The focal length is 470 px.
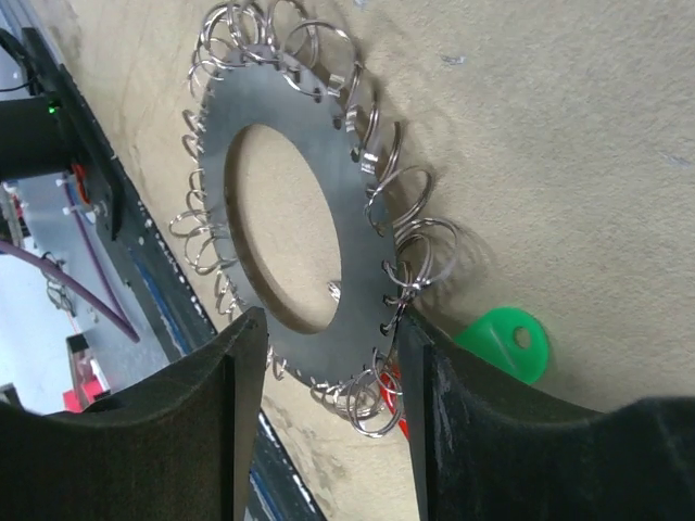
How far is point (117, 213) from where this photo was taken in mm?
370

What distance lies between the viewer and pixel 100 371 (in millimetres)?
746

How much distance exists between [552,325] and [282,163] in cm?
11.6

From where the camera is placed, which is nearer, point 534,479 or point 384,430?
point 534,479

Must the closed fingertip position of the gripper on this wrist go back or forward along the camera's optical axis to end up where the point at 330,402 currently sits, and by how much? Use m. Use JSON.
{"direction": "forward", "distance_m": 0.061}

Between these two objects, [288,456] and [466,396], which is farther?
[288,456]

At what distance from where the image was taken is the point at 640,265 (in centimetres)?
10.1

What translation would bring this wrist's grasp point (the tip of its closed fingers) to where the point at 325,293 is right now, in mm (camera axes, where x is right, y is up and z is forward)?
(-4, 4, 42)

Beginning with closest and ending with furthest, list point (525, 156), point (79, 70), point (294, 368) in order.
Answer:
1. point (525, 156)
2. point (294, 368)
3. point (79, 70)

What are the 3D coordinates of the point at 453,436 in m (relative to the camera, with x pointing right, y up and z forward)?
(0.019, -0.032, 0.085)

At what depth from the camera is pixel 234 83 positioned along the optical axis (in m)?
0.18

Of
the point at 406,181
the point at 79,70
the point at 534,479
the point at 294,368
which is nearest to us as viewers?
the point at 534,479

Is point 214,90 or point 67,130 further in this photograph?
point 67,130

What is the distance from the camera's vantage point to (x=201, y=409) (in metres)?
0.08

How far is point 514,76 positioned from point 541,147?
1.7cm

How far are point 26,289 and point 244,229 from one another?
8.191 feet

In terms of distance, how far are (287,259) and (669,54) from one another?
0.15m

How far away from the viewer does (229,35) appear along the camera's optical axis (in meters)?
0.18

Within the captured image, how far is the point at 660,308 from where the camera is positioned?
100 millimetres

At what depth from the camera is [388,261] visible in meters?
0.15

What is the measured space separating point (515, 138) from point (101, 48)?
29.9 centimetres

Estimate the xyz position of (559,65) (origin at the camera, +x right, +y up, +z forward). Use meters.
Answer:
(0.045, 0.041, 0.101)

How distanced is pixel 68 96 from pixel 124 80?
125 mm

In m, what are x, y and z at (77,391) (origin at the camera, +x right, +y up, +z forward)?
(-0.508, -0.246, 0.864)

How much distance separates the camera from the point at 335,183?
0.524 feet

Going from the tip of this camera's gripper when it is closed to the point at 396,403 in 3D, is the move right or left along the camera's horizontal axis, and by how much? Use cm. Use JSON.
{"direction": "right", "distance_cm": 2.3}

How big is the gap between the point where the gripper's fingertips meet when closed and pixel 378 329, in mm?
20
